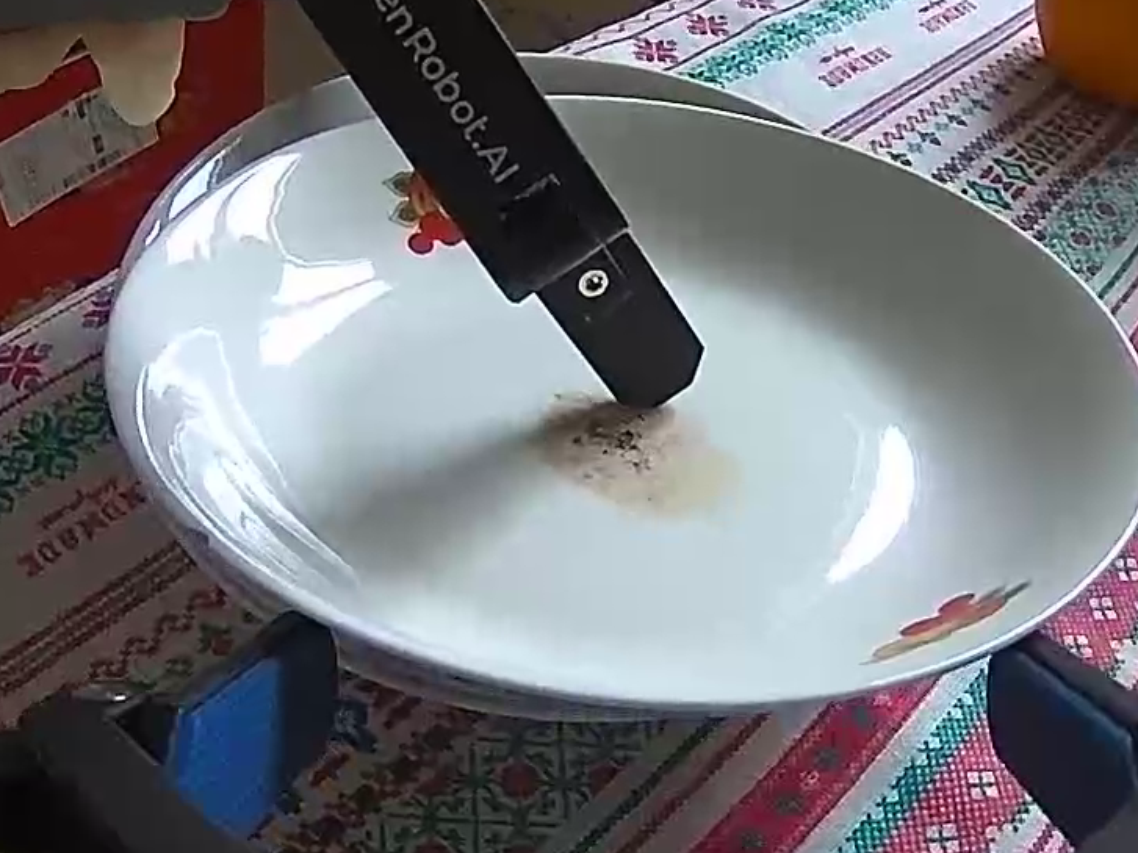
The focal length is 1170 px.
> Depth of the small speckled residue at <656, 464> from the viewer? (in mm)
The small speckled residue at <656, 464> has a depth from the camera of 178mm.
